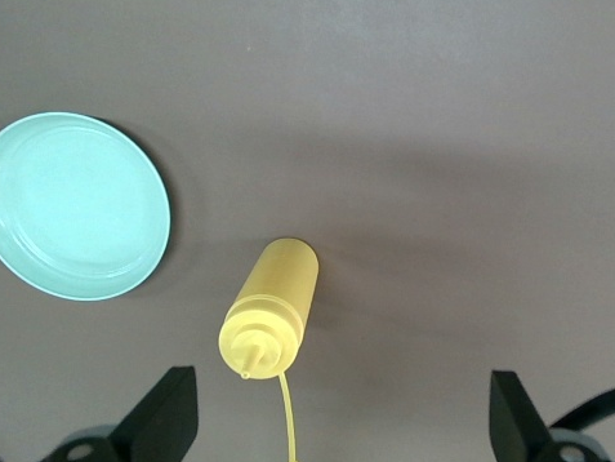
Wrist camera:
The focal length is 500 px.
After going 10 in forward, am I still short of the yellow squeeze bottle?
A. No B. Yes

A. No

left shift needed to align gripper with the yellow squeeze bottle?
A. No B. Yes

B. Yes

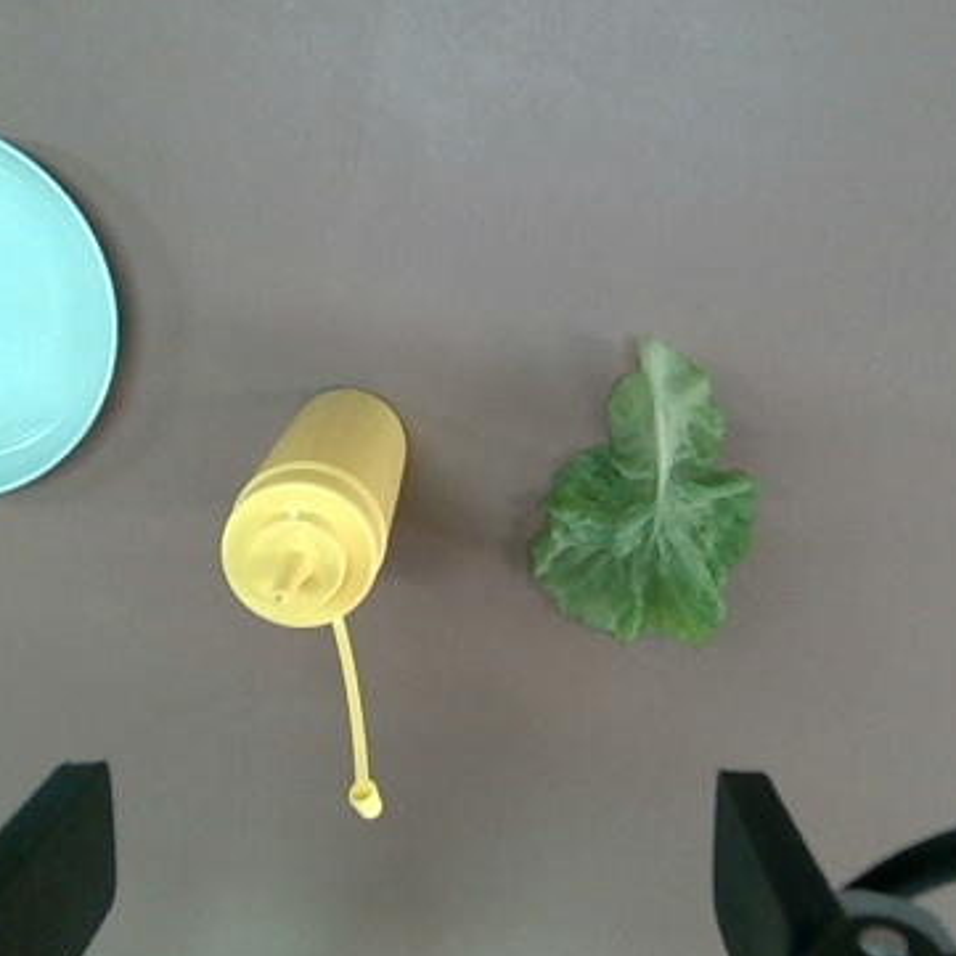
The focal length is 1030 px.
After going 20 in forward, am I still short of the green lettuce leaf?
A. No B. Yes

A. No

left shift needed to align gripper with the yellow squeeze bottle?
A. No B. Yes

B. Yes

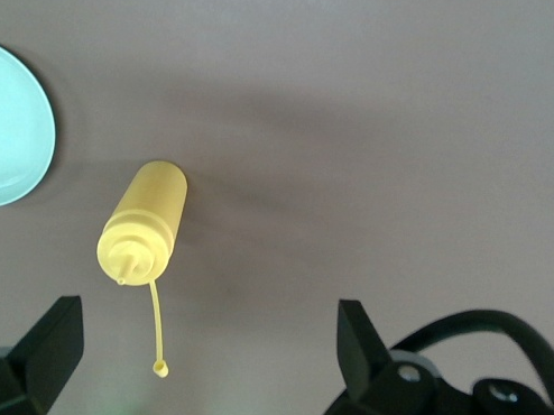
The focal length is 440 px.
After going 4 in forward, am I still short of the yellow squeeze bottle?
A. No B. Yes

B. Yes

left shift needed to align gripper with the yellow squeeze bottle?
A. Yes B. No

A. Yes

